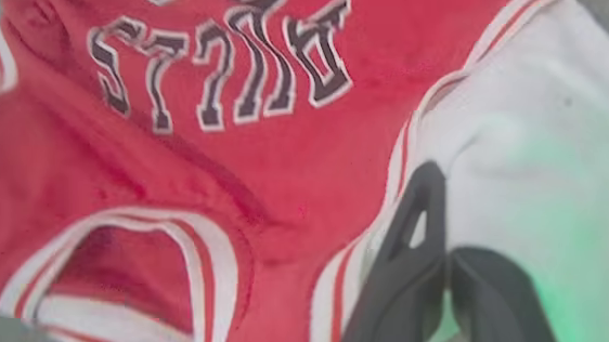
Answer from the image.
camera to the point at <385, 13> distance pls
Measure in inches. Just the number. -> 9.2
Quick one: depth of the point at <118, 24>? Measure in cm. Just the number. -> 31.2
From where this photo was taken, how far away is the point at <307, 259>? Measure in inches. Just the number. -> 8.1
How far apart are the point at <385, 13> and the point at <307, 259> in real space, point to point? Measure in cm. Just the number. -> 11.0
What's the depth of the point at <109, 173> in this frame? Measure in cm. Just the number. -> 27.0
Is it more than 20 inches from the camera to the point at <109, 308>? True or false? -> false
